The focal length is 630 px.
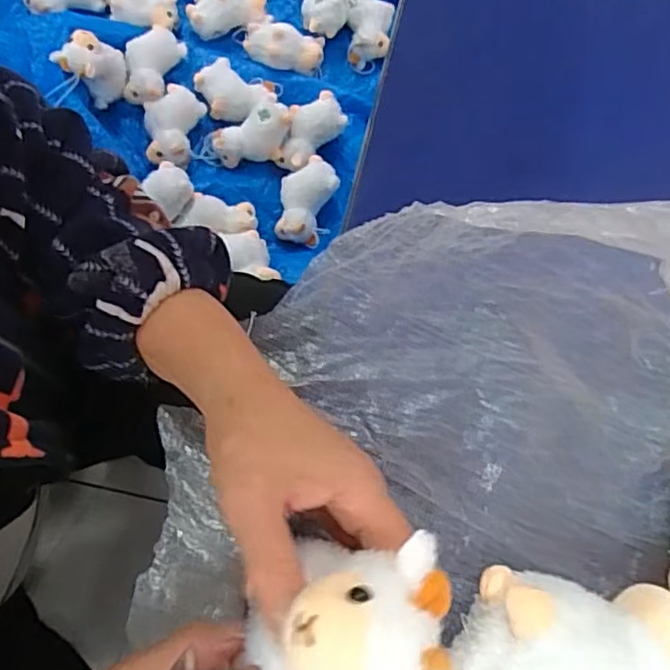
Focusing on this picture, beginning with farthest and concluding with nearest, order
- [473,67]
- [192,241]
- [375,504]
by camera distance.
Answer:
[473,67] > [192,241] > [375,504]

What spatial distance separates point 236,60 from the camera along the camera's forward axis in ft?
3.048

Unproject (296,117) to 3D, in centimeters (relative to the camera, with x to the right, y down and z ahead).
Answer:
(-5.6, -31.5, 88.8)

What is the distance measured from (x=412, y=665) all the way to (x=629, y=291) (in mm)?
261

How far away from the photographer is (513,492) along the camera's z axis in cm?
35.2

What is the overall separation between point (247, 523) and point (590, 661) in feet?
0.511

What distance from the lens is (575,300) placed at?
1.231ft

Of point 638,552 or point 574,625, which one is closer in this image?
point 574,625

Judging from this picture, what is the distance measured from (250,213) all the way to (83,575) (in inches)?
20.26

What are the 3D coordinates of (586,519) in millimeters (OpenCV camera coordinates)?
(134, 98, 361)

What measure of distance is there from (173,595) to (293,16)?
91.4 cm

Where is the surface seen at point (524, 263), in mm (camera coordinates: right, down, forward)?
(108, -42, 373)

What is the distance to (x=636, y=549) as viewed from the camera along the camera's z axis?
363 millimetres

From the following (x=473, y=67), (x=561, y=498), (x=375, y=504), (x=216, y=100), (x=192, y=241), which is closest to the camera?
(x=375, y=504)

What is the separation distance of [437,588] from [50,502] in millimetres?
705

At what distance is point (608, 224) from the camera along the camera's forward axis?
0.266 m

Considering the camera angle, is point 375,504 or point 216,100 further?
point 216,100

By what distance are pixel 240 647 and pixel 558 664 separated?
13.3cm

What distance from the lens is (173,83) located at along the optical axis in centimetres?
87.6

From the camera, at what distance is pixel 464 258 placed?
36.3cm

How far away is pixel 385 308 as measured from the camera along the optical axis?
358 millimetres

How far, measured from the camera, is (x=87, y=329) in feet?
0.981
